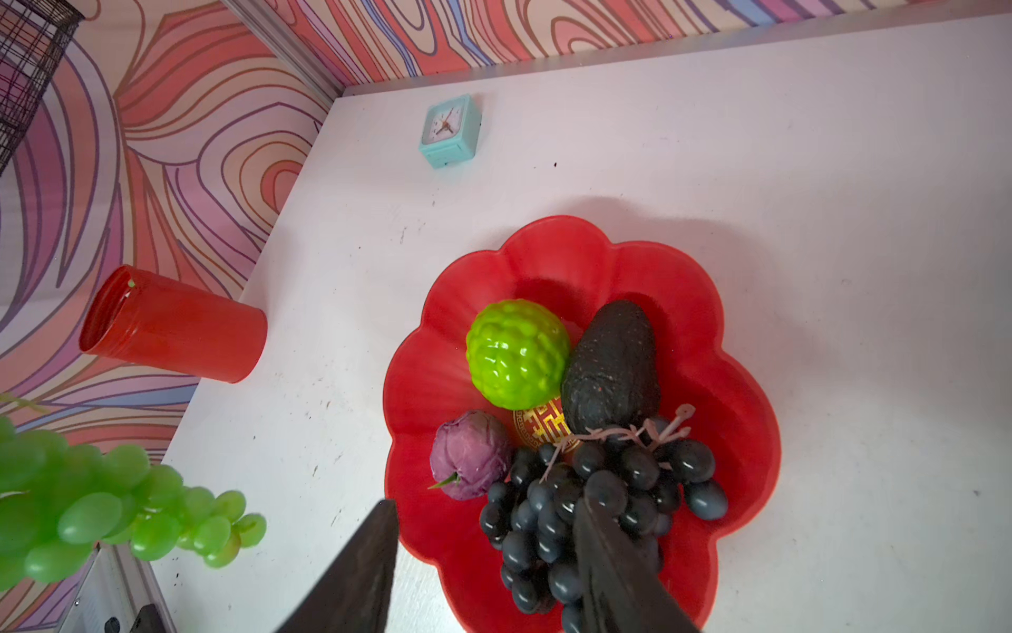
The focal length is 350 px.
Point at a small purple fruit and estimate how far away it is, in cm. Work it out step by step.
Position in the image: (472, 447)
Edges: (432, 475), (508, 436)
Span in pixels = √((508 − 432)² + (475 − 436)²) = 85 px
True span ≈ 5.9 cm
Depth = focal length × true span ÷ span in pixels = 350 × 5.9 ÷ 85 = 24.3 cm
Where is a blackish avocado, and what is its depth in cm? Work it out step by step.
Position in the image: (609, 383)
Edges: (567, 370), (655, 361)
Span in pixels = √((655 − 567)² + (370 − 361)²) = 88 px
True span ≈ 5.4 cm
Depth = focal length × true span ÷ span in pixels = 350 × 5.4 ÷ 88 = 21.5 cm
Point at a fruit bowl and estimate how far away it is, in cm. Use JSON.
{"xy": [560, 267], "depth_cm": 28.0}
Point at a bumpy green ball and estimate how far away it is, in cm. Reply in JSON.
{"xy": [518, 337], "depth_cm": 23.8}
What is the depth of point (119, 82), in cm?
45.4
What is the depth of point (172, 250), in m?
0.53
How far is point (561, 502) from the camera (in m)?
0.18
